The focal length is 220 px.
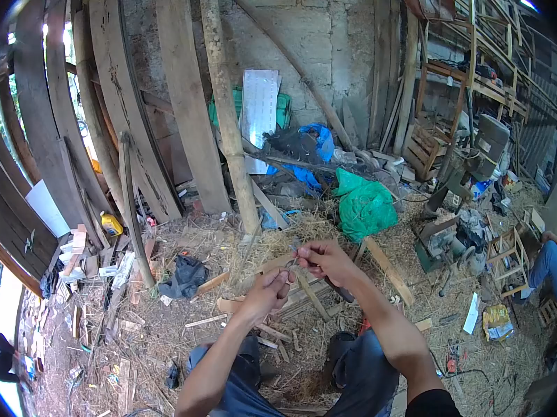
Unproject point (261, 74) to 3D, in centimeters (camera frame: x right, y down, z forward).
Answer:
(-10.0, -82.6, 113.1)

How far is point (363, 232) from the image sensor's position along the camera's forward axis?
96.0 cm

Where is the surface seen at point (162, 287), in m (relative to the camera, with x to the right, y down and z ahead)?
(-0.562, 0.378, 0.882)

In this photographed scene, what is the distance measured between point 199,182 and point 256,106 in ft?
1.878

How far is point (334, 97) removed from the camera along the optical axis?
137.1 cm

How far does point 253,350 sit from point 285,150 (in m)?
0.930

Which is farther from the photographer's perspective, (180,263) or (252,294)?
(180,263)

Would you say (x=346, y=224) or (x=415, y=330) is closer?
(x=415, y=330)

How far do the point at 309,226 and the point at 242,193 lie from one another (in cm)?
34.6

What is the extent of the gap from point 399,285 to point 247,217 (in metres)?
0.771

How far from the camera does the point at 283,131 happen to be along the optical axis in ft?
3.756

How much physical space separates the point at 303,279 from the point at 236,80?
1.205 m

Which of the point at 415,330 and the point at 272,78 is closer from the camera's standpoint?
the point at 415,330

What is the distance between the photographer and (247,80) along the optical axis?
1.150m

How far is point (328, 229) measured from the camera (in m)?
1.002

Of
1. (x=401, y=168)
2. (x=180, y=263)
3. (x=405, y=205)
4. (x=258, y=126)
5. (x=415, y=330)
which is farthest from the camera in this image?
(x=401, y=168)

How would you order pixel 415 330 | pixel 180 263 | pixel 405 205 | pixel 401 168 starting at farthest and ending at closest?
pixel 401 168, pixel 405 205, pixel 180 263, pixel 415 330

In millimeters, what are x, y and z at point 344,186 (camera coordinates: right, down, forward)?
(324, -111, 1015)

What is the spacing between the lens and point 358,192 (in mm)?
1000

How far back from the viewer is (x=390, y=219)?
94.1cm

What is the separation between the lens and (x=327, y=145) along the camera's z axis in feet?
4.227

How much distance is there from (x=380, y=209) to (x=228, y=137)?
0.783 m

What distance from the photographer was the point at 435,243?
0.769 m
